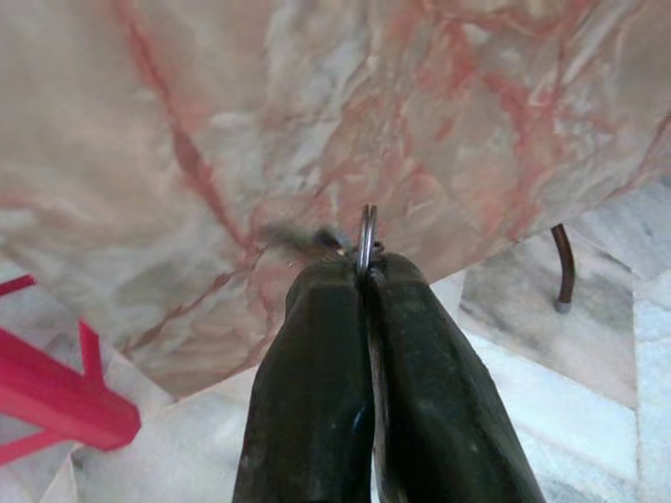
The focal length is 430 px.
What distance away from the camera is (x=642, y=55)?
16.69 inches

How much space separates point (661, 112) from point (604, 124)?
10.1 cm

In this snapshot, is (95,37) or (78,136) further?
(78,136)

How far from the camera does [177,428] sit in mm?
757

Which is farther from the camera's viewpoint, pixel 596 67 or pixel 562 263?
pixel 562 263

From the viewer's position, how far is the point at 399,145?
1.194 feet

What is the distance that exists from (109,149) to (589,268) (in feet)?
3.033

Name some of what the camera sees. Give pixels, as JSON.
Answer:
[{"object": "metal key ring", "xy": [366, 232]}]

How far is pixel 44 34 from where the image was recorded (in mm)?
201

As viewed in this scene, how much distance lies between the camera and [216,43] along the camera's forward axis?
0.239m

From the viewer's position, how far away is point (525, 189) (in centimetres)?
52.0

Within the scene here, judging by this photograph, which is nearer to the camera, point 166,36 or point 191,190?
point 166,36

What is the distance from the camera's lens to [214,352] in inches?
18.57

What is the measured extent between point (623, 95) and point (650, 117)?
0.095m

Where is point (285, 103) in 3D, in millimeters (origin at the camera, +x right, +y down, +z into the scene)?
(-33, -97, 285)

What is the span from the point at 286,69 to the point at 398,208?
0.200 m

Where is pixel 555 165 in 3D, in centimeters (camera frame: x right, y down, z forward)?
(26.5, -9.9, 51.0)

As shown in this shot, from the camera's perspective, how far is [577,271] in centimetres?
88.1
